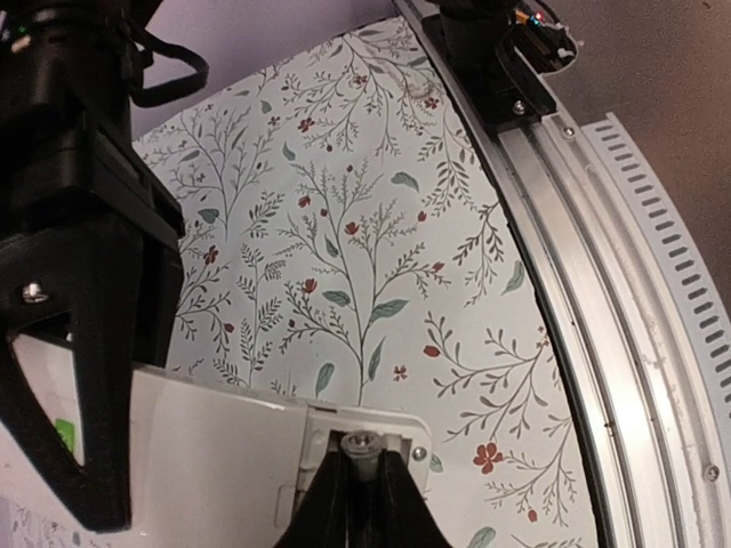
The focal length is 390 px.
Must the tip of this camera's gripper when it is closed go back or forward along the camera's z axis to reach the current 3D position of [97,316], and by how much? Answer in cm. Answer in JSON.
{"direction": "back", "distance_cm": 2.3}

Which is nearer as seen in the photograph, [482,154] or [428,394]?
[428,394]

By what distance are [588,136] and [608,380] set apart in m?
0.19

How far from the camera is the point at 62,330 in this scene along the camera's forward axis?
85mm

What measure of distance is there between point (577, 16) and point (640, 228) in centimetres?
27.4

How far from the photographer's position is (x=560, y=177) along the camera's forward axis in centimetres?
26.9

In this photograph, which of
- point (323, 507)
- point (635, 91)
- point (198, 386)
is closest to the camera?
point (323, 507)

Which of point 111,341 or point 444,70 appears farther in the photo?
point 444,70

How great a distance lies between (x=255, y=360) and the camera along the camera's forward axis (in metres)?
0.29

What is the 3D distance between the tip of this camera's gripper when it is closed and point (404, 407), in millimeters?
159

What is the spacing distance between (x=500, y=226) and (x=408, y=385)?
0.428 feet

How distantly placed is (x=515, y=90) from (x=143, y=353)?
329 mm

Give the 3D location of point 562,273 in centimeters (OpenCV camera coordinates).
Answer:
(13.7, 0.4, 24.3)

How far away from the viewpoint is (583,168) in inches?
10.43

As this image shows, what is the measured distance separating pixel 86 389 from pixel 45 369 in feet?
0.08

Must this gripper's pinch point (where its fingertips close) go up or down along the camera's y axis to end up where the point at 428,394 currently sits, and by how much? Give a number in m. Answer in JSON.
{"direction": "down", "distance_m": 0.030}

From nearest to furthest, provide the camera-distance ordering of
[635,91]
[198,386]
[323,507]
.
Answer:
1. [323,507]
2. [198,386]
3. [635,91]

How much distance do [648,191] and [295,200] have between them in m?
0.30

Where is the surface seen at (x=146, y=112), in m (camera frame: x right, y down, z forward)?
(-0.329, -0.238, 0.501)

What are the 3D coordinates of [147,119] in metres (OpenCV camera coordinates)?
(-0.328, -0.228, 0.507)

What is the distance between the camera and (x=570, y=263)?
0.24 m

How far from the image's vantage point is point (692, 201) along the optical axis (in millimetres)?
223

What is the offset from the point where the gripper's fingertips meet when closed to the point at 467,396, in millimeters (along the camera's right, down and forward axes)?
(67, 29, 141)

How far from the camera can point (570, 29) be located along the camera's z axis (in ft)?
1.06

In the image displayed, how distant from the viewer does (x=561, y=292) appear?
0.24 metres

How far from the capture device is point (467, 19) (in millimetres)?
276

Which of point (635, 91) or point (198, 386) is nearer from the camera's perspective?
point (198, 386)
